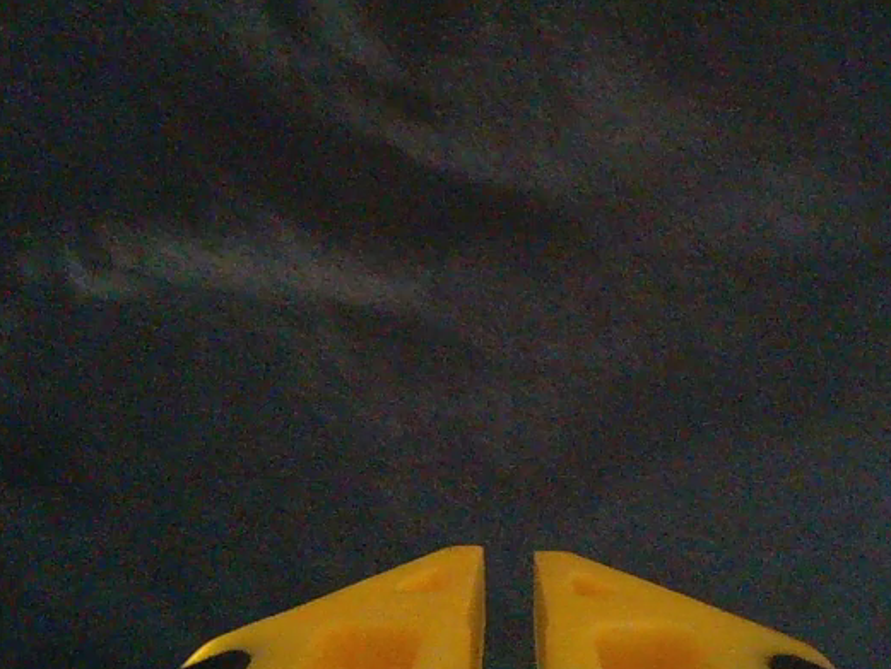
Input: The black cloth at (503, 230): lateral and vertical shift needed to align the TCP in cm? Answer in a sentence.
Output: Translate 0.1 centimetres to the left and 2.4 centimetres up.
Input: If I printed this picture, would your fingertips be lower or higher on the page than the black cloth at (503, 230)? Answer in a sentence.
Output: In the picture, the fingertips appear lower than the black cloth at (503, 230).
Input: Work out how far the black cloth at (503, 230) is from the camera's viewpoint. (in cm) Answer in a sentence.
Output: I'd estimate 15.7 centimetres.
